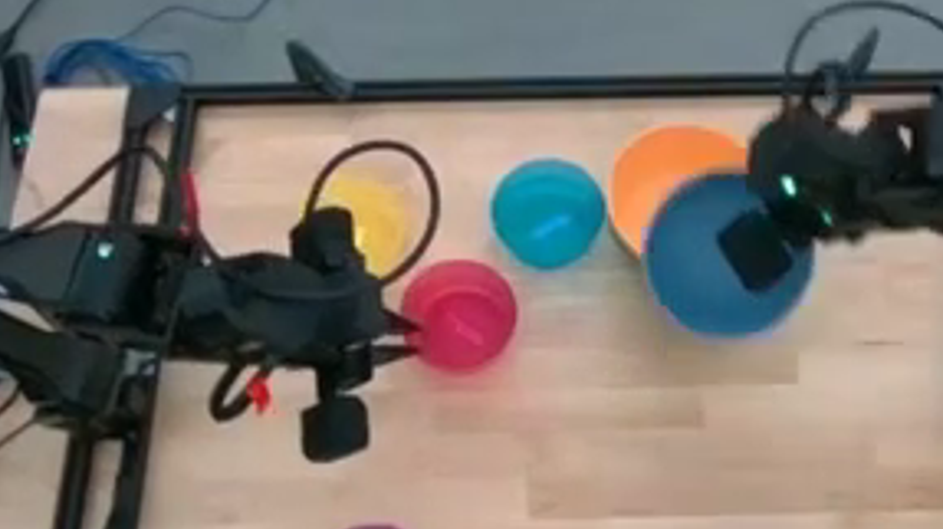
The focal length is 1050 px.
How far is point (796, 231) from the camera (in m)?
0.86
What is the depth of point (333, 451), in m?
0.75
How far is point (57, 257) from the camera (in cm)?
66.6
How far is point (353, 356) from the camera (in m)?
0.78
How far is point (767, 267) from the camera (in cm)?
84.5
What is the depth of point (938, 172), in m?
0.69
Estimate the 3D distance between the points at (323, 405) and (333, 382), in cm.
2.4
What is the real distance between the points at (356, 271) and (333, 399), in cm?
9.8
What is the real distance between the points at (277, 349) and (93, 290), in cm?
13.0
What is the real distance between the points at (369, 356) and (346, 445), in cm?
7.0
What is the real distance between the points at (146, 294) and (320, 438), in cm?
16.2
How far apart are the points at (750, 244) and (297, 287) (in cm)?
36.5
